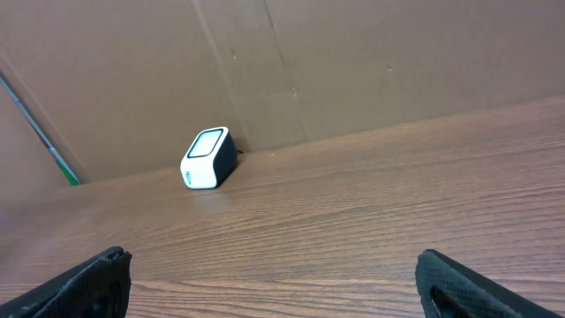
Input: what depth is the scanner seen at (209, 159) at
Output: About 22.5 in.
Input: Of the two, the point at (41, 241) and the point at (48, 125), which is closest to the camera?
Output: The point at (41, 241).
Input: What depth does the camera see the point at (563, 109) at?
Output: About 17.8 in.
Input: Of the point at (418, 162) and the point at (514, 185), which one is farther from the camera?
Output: The point at (418, 162).
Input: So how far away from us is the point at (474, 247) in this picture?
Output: About 11.2 in.
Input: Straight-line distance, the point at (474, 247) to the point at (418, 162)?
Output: About 7.2 in.
